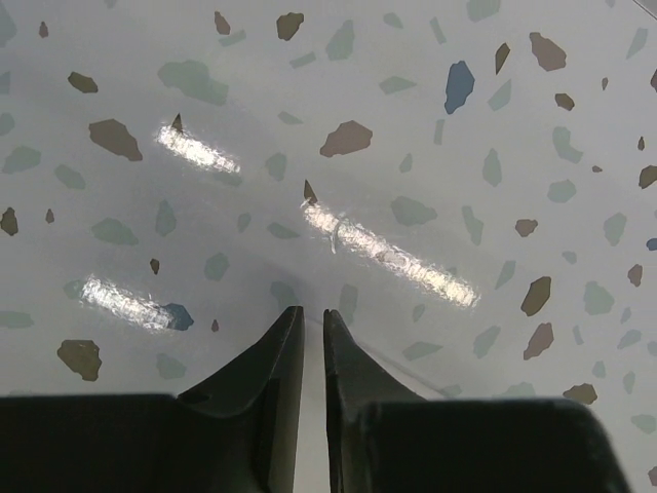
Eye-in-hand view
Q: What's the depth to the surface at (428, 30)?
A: 0.163 m.
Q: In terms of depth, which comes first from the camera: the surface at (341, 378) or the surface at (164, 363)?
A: The surface at (341, 378).
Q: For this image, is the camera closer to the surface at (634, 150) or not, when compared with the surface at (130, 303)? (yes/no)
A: No.
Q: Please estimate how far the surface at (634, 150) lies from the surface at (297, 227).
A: 0.162 m.
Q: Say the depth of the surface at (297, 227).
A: 0.167 m.
